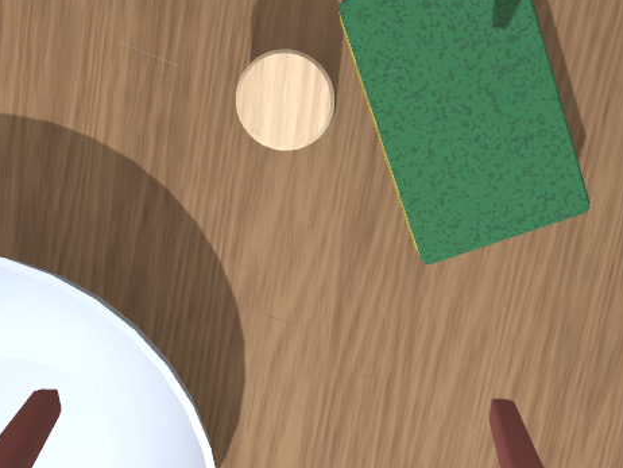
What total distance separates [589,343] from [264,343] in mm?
135

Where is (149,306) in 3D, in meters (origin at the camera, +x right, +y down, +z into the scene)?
(-0.067, 0.030, 0.295)

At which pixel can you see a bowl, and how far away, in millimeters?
[103,444], 301 millimeters

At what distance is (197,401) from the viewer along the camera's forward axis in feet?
0.986

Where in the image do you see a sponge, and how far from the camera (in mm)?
(465, 103), 246 mm

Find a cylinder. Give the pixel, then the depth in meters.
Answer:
[285,100], 0.244 meters

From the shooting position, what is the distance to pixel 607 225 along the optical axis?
0.280 m

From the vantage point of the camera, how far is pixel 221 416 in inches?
11.85

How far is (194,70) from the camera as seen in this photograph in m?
0.279

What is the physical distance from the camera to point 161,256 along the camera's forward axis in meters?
0.291

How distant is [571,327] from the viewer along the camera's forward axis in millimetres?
287

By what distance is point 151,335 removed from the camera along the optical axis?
29.7 centimetres

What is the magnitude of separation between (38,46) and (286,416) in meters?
0.179

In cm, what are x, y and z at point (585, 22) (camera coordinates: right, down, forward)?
(10.5, -8.1, 26.8)

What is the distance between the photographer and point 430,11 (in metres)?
0.242
